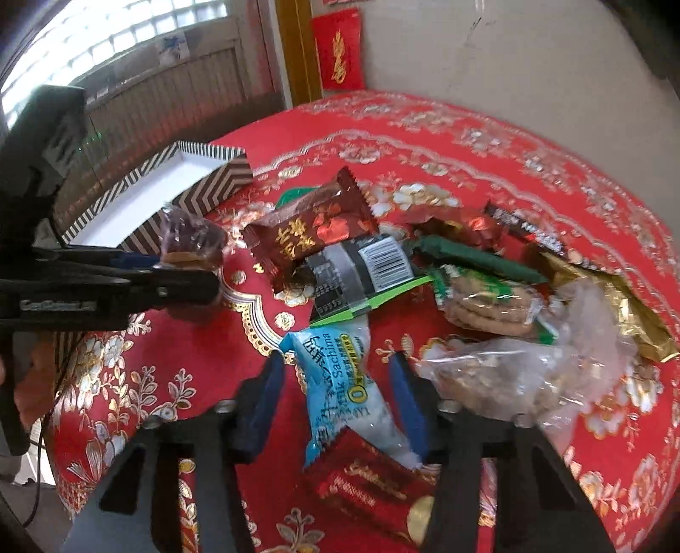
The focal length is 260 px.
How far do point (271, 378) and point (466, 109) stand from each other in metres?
0.59

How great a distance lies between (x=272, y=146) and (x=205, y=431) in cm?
35.1

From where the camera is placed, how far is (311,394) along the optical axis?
0.11 meters

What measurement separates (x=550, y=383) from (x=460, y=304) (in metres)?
0.06

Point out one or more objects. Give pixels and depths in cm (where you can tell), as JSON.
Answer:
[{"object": "light blue snack packet", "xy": [344, 383], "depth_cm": 9.9}, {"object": "clear plastic bag", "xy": [543, 362]}, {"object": "gold wrapper", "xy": [628, 310]}, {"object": "dark red packet", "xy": [314, 229], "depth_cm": 14.9}]

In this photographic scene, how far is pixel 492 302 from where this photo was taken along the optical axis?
10.0 cm

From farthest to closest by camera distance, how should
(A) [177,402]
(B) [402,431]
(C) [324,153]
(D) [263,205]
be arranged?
(C) [324,153]
(D) [263,205]
(A) [177,402]
(B) [402,431]

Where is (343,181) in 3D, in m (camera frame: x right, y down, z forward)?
(0.004, -0.065, 0.151)

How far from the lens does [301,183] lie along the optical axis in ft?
0.79

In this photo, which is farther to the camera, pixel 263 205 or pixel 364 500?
pixel 263 205

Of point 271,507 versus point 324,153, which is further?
point 324,153

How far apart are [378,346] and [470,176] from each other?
0.21m

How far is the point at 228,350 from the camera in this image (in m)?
0.14

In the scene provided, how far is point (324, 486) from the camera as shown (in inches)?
2.98

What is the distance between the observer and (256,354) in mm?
139

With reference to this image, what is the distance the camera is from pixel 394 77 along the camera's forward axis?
46.9 cm

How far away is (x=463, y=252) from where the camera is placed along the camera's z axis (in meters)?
0.12

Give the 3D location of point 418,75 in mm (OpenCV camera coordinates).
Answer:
(185, -483, 429)
